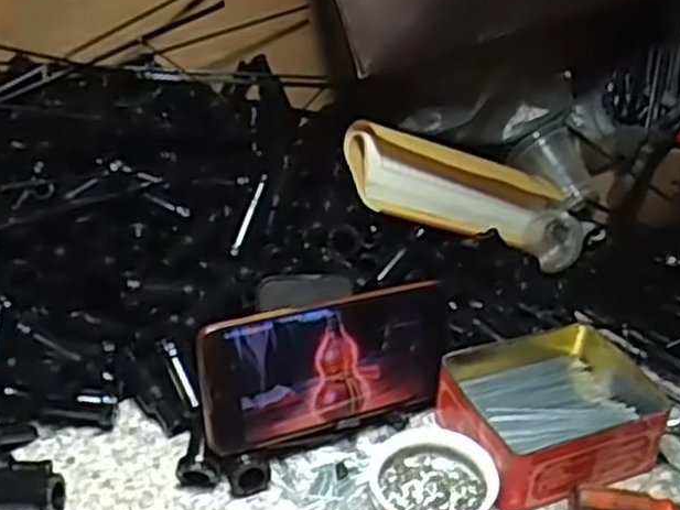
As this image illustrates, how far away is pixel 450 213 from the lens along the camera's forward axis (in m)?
0.68

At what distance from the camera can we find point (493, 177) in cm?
71.4

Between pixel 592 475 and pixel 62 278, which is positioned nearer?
pixel 592 475

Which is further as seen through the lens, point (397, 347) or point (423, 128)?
point (423, 128)

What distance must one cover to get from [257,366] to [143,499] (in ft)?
0.33

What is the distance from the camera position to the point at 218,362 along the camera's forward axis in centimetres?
48.1

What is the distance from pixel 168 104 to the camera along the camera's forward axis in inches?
24.97

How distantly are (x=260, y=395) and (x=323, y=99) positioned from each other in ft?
1.19

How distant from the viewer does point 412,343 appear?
0.54 meters

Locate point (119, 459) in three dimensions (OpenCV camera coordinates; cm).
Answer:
(-13.3, 12.5, 51.9)

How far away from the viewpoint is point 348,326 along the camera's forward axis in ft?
1.71

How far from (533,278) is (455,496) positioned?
232mm

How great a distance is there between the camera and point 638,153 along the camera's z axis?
74.2 centimetres

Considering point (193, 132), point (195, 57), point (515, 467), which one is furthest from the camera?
point (195, 57)

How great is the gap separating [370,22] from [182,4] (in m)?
0.16

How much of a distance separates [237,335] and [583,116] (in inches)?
18.30

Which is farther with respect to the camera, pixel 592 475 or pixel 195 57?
pixel 195 57

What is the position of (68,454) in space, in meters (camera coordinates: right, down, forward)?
(-0.164, 0.121, 0.521)

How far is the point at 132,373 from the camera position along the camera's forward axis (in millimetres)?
560

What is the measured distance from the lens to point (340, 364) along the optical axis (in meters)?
0.52

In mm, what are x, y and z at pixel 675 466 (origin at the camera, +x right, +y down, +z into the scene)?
(217, 137, 525)

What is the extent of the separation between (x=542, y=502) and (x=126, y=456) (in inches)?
9.99

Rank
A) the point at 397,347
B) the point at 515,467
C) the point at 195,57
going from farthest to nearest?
the point at 195,57
the point at 397,347
the point at 515,467
